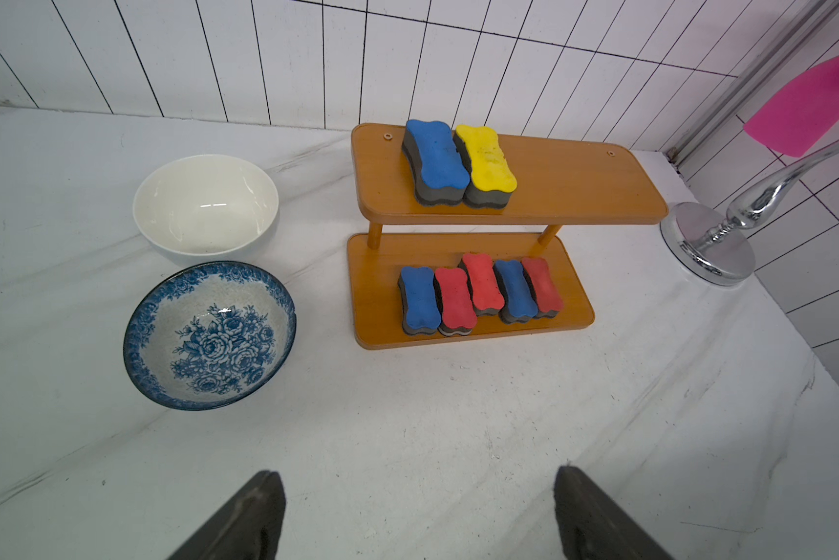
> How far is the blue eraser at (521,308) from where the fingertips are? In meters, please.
roughly 0.294 m
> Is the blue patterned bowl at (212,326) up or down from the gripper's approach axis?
down
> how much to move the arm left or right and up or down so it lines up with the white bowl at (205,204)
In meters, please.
left by 0.212 m and up by 0.012 m
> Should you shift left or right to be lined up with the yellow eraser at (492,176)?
right
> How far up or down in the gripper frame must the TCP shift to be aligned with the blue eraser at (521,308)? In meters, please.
down by 0.087 m
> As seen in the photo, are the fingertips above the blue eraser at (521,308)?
no
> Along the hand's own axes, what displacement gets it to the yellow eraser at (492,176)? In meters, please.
right by 0.063 m, up by 0.051 m and forward by 0.196 m
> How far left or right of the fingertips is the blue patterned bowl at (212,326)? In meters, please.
left by 0.178 m
